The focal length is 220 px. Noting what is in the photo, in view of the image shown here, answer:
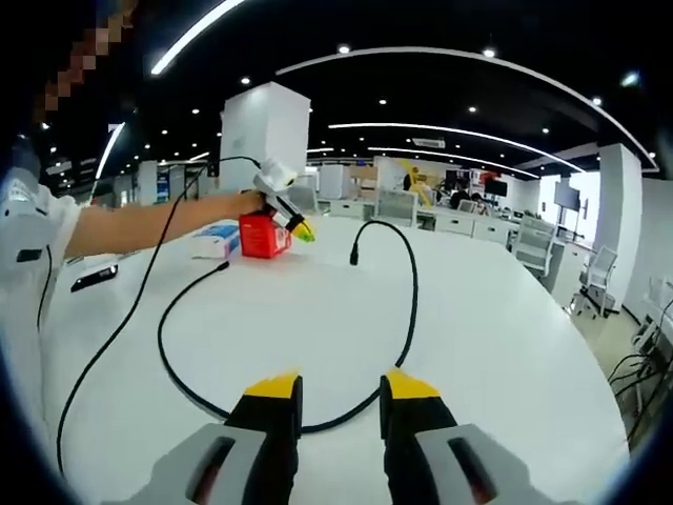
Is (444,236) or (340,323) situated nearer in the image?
(340,323)

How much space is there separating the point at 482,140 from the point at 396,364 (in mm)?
5875

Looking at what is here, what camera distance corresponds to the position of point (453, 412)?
142 mm

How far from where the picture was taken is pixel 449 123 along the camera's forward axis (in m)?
3.62

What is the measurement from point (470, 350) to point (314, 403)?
18.6 centimetres

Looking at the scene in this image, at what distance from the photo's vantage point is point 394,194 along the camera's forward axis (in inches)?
82.87

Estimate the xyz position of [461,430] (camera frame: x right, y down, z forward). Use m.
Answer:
(0.040, 0.055, 0.050)

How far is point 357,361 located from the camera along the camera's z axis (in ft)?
0.69

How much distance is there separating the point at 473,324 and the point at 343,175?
7.737 ft

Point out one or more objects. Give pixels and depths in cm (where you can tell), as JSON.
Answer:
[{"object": "plug", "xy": [354, 256], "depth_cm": 45.1}, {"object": "cable", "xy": [414, 305]}, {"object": "blue-and-white box", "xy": [216, 241], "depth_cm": 46.5}, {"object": "red box", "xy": [263, 235], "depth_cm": 46.5}]

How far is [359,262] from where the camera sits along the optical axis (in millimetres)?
484

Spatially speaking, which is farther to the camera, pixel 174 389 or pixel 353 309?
pixel 353 309

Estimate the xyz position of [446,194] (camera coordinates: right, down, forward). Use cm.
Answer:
(216.0, -142.7, 392.1)

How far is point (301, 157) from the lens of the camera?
3.40 meters

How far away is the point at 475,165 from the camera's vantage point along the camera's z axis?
473.0 centimetres

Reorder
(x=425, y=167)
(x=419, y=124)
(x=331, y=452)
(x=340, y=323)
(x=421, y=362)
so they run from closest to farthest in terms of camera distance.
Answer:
(x=331, y=452) → (x=421, y=362) → (x=340, y=323) → (x=419, y=124) → (x=425, y=167)

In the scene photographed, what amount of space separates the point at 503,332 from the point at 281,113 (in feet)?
11.81

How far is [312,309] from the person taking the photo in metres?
0.30
